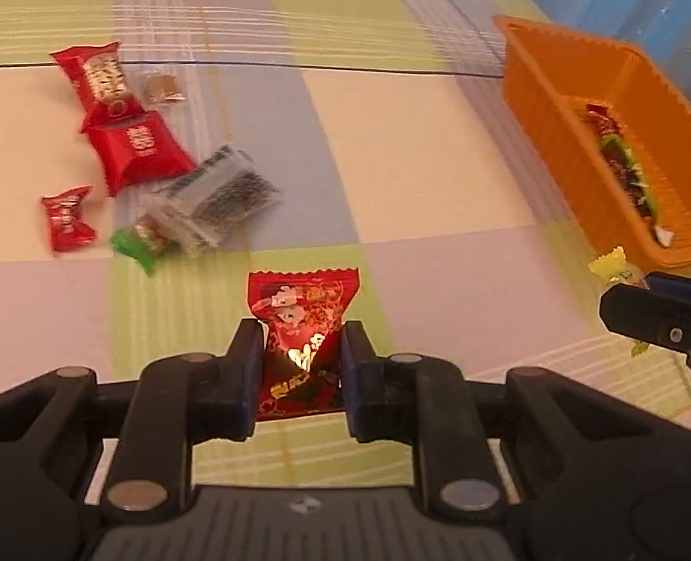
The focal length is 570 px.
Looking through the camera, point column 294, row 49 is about 440 mm away.
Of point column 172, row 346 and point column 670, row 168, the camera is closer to point column 172, row 346.
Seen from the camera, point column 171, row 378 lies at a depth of 94 mm.
